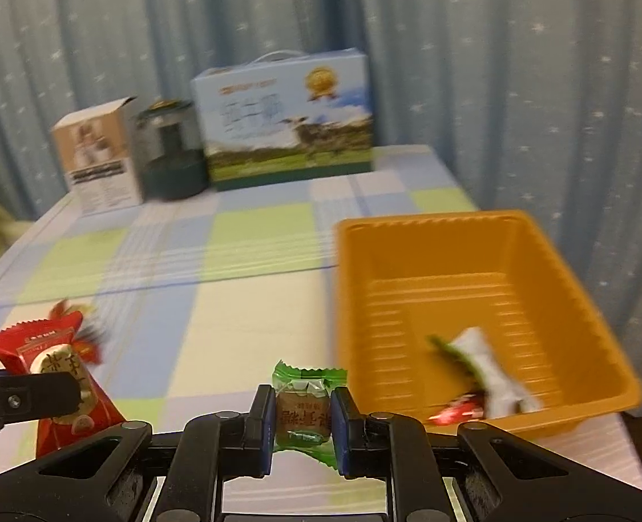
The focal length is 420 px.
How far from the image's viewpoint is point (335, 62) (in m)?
0.622

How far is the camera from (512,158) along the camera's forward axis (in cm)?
83.5

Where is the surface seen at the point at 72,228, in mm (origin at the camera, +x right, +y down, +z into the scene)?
(-444, -66, 678)

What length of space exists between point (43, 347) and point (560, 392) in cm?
36.9

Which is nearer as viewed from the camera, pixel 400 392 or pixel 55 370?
pixel 55 370

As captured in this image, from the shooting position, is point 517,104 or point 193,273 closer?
point 193,273

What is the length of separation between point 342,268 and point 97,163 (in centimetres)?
53.3

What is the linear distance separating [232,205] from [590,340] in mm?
540

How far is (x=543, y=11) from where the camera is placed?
2.094ft

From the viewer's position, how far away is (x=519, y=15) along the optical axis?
662 mm

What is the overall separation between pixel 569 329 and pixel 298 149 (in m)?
0.508

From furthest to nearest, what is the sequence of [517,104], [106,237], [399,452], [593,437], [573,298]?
[517,104], [106,237], [573,298], [593,437], [399,452]

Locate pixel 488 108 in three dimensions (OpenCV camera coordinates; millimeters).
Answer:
(341, -313, 788)

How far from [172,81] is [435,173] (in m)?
0.655

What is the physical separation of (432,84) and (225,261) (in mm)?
569

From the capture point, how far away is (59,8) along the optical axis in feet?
2.779

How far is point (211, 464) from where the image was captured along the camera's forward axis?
2.85 inches

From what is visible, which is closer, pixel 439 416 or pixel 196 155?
pixel 439 416

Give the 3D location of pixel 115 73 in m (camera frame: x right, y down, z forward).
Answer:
(-0.518, -0.491, 0.938)

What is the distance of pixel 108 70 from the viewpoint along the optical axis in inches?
36.85

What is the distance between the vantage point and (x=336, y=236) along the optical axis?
429 mm

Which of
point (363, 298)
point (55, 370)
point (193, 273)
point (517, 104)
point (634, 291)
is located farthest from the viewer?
point (634, 291)

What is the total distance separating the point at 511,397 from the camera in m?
0.285
